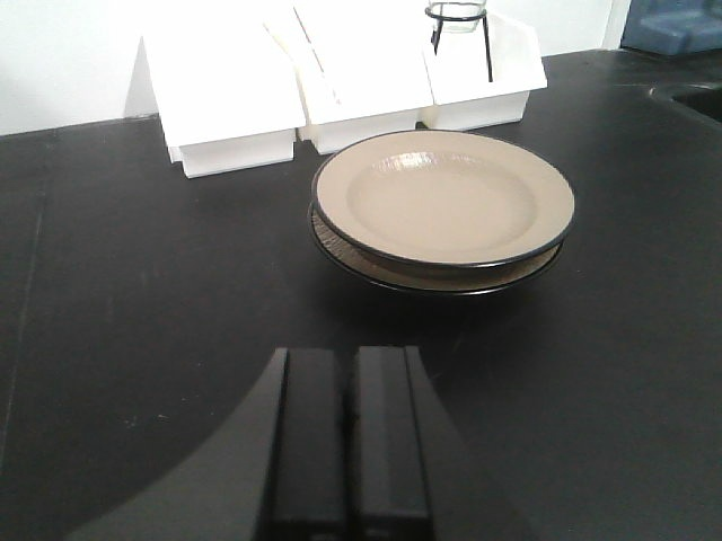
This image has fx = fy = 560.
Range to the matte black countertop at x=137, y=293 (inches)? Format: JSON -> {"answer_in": 19.7}
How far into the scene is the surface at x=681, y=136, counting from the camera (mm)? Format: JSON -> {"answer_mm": 721}
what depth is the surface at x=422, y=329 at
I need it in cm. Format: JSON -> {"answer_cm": 45.4}
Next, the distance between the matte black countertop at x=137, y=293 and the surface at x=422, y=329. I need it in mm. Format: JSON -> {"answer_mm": 253}
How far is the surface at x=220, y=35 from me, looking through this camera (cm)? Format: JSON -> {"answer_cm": 77.7}
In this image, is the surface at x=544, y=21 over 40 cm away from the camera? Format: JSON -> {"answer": true}
